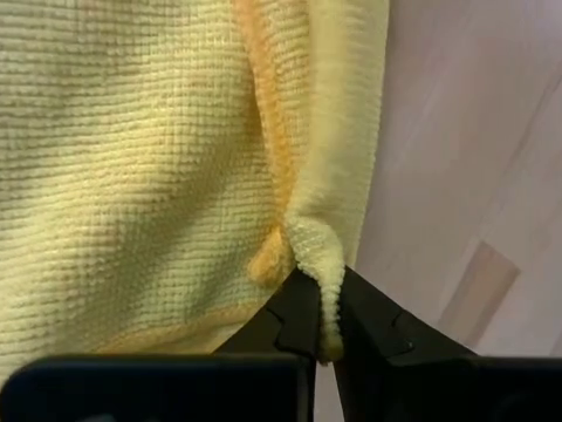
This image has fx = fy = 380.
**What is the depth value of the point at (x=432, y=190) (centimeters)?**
11.4

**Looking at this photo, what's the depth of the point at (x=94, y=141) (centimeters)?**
8.1

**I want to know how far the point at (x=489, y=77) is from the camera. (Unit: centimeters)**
11.3

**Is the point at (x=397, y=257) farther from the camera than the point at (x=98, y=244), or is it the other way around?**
point at (x=397, y=257)

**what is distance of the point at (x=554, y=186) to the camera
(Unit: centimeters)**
13.7

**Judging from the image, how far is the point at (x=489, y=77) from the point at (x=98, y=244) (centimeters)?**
11.7

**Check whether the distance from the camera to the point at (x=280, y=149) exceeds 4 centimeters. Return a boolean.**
True

